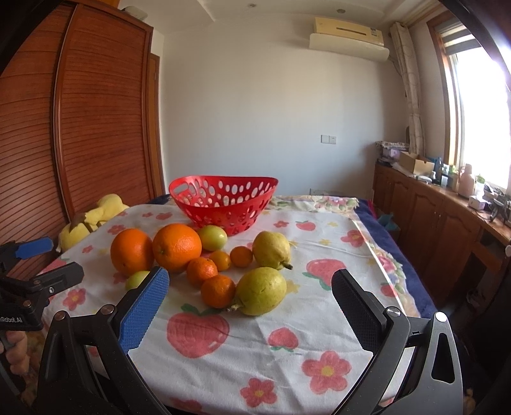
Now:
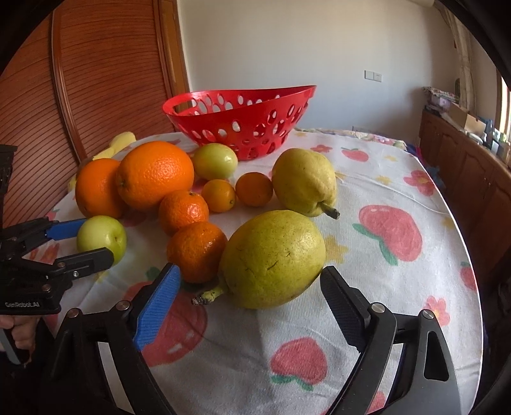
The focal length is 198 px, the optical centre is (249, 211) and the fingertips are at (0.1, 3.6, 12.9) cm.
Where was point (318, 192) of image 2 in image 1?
[280, 256]
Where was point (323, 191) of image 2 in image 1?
[283, 255]
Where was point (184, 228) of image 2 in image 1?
[209, 278]
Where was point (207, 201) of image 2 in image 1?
[216, 264]
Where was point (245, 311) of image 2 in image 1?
[249, 318]
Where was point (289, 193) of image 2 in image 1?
[264, 258]
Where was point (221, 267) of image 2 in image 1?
[237, 294]
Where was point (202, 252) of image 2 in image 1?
[226, 288]
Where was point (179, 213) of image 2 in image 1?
[204, 271]
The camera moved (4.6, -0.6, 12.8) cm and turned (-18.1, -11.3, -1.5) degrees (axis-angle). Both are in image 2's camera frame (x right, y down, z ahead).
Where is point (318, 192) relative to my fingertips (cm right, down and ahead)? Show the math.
Same point in image 1: (280, 256)
Lens distortion: small
With the camera's turn undone = (280, 256) rotated by (18.1, 11.3, 1.5) degrees = (321, 194)
Disparity in x = 321 − 318 = 3 px, too small to triangulate
Depth by eye ≈ 15.2 cm
Right of the camera ≈ 5.5 cm
Down from the camera ≈ -1.5 cm
Offset = (right, down, depth) − fingertips = (5.5, -1.5, 15.2) − (0.1, 3.6, 12.9) = (5.4, -5.1, 2.3) cm
Between the fingers? no
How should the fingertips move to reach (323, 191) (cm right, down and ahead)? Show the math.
Same point in image 1: (283, 255)
Lens distortion: small
With the camera's turn undone = (283, 255) rotated by (18.1, 11.3, 1.5) degrees = (324, 194)
Disparity in y = 194 − 191 = 3 px, too small to triangulate
Depth by eye ≈ 15.1 cm
Right of the camera ≈ 6.0 cm
Down from the camera ≈ -1.6 cm
Offset = (right, down, depth) − fingertips = (6.0, -1.6, 15.1) − (0.1, 3.6, 12.9) = (5.9, -5.2, 2.2) cm
Between the fingers? no
